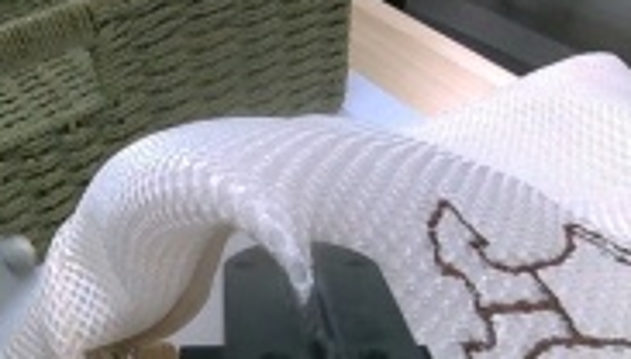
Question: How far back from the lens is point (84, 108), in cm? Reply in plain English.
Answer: Estimated at 33.6 centimeters.

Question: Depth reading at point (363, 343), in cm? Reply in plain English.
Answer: The camera is 8.1 centimeters from point (363, 343).

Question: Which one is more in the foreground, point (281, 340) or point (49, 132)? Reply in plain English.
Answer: Closer: point (281, 340)

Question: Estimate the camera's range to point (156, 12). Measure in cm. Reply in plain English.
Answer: Looks like 33.8 centimeters.

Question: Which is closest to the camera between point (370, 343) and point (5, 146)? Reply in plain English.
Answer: Closer: point (370, 343)

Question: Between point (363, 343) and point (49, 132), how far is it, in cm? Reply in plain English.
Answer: ~28.1 centimeters

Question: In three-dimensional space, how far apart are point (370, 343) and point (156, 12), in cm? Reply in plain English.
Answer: Best guess: 28.3 centimeters.

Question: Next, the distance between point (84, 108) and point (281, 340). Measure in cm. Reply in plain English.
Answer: About 27.7 centimeters apart.

